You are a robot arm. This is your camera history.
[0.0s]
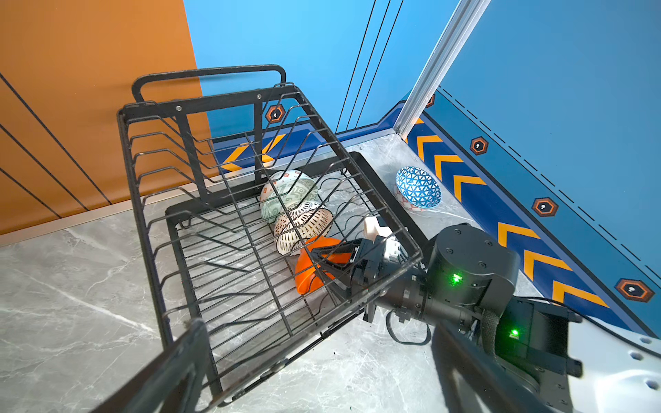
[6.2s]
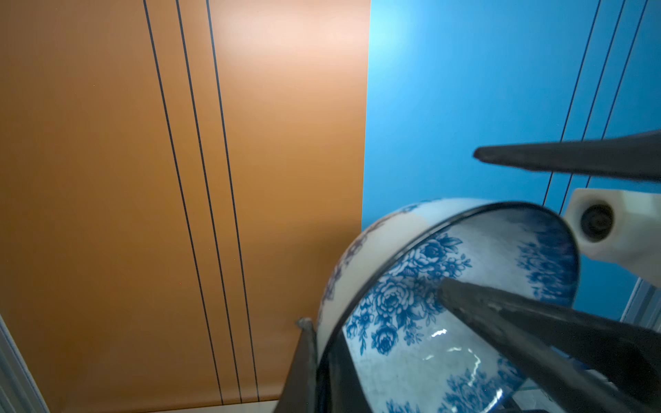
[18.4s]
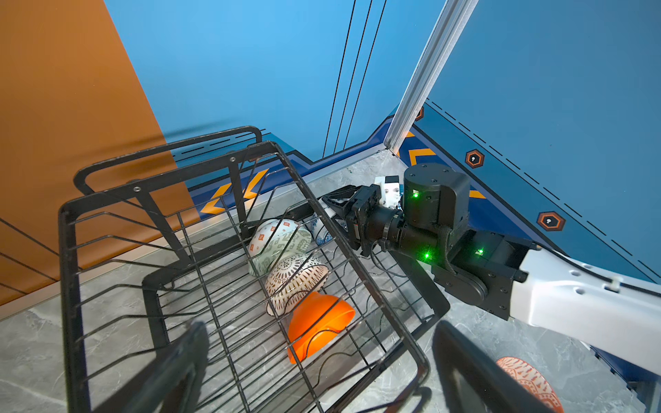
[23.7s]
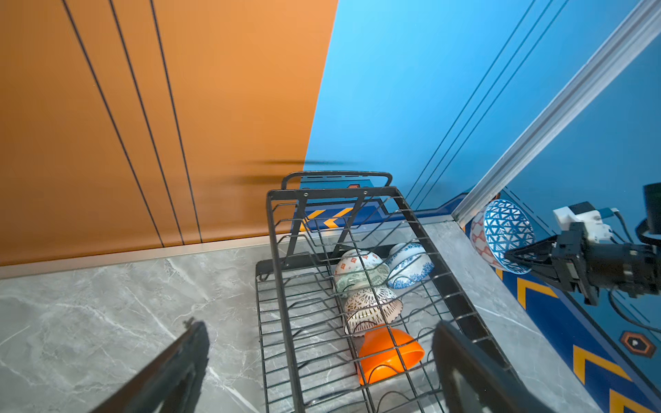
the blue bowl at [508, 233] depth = 415 mm.
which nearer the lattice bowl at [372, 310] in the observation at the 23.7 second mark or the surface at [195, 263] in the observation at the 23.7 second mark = The lattice bowl at [372, 310] in the observation at the 23.7 second mark.
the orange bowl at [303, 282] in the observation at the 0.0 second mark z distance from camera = 386 mm.
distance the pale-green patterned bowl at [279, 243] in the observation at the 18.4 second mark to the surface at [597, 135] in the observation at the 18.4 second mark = 573 mm.
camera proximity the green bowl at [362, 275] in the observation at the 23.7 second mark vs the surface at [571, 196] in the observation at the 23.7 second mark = The green bowl at [362, 275] in the observation at the 23.7 second mark.
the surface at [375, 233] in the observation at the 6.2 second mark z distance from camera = 88 mm.
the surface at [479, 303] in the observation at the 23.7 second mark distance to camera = 567 mm.
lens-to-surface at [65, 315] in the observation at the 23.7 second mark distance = 366 mm.
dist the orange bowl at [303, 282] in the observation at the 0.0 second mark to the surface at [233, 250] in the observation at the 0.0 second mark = 145 mm.
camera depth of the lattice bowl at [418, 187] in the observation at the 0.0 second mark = 597 mm.
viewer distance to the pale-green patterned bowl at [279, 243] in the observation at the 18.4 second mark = 363 mm.
